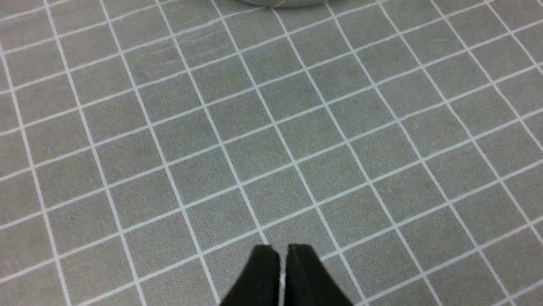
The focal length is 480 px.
**Guess how far the point at x=5, y=252 is from the lens. Answer in a sentence.**
Relative to the camera, the point at x=5, y=252 sits at a depth of 34.5 cm.

**Could you work out the distance between the point at x=14, y=278 and the grey grid-lined tablecloth at x=313, y=122? Reply in plain English.**
Straight-line distance, the point at x=14, y=278 to the grey grid-lined tablecloth at x=313, y=122: 25.0 cm.

**Depth to the point at x=438, y=195, please. Answer in a sentence.**
In camera coordinates, the point at x=438, y=195 has a depth of 37.4 cm.

**Which object, the point at x=325, y=256 or the point at x=510, y=17, has more distance to the camera? Answer in a sentence.**
Of the pair the point at x=325, y=256 and the point at x=510, y=17, the one farther out is the point at x=510, y=17.

